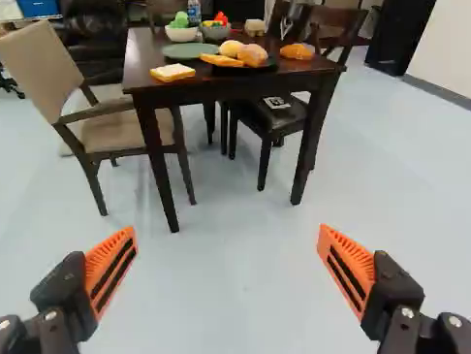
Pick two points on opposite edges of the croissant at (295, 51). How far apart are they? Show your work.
Actual span ~ 13.2 cm
Opposite edges: (280, 51), (314, 51)
Span in the image = 314 - 280 = 34 px
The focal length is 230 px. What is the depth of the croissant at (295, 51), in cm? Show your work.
Depth = focal length * actual span / span in the image = 230 * 13.2 / 34 = 89.3 cm
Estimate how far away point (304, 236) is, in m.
1.162
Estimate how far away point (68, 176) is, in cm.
148.6
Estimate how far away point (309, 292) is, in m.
0.954
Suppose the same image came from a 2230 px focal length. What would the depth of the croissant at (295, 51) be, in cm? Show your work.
Depth = focal length * actual span / span in the image = 2230 * 13.2 / 34 = 865.8 cm
